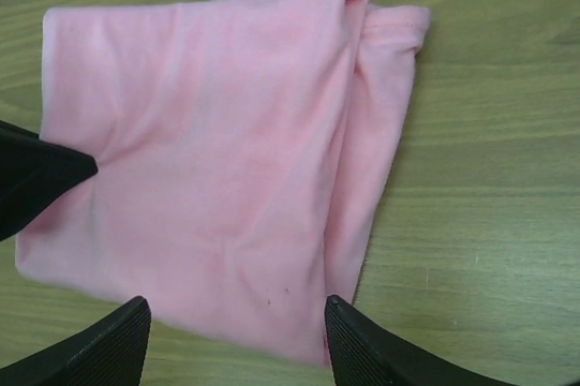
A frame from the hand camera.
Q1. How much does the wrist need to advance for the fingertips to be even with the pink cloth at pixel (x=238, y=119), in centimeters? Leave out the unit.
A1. 12.9

